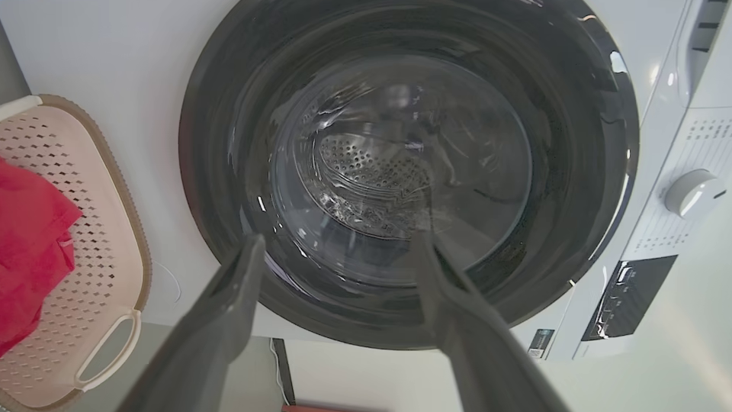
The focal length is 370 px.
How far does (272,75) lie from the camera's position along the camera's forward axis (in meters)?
0.421

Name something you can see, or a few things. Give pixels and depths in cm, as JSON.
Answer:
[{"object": "basket", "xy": [100, 229], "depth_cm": 49.1}]

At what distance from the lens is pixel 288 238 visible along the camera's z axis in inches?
21.57

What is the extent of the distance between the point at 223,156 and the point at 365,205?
20.7 centimetres

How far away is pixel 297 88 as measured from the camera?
43.9 cm

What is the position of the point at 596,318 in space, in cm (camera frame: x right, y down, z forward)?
(35.7, 17.4, 59.3)

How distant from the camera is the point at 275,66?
0.415 m

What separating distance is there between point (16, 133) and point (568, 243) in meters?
0.670

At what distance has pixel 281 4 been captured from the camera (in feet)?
1.243

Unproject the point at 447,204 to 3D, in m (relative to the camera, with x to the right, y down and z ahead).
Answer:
(0.112, -0.003, 0.527)

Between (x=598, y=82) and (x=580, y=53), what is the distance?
35mm

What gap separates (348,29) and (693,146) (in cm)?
43.3

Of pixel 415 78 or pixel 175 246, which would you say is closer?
pixel 415 78

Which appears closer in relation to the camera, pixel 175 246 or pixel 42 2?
pixel 42 2

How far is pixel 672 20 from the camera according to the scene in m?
0.399

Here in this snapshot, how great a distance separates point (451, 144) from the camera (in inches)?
19.25

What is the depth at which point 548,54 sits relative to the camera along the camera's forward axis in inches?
15.33
